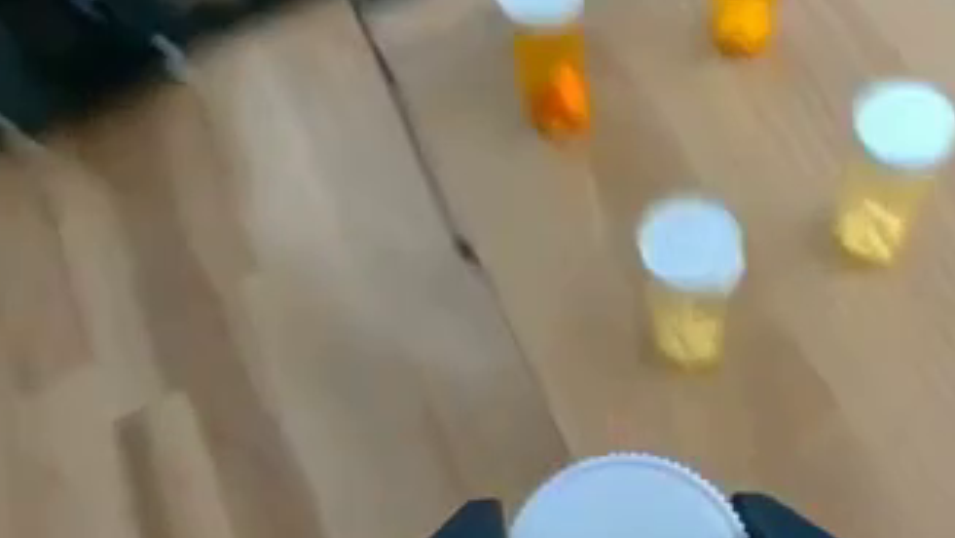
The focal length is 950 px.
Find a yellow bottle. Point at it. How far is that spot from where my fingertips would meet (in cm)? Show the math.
Where the fingertips would meet: at (624, 536), depth: about 10.9 cm
Yellow bottle: at (900, 112), depth: about 25.1 cm
Ahead = object depth - fingertip depth = 25.1 - 10.9 = 14.2 cm
Right of the fingertips: about 8.8 cm
Down from the fingertips: about -8.8 cm
Straight-line distance = sqrt(ahead^2 + right^2 + down^2) = sqrt(14.2^2 + 8.8^2 + (-8.8)^2) = 18.9 cm
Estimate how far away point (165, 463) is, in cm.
47.4
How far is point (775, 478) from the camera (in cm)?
28.1
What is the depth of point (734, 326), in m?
0.301
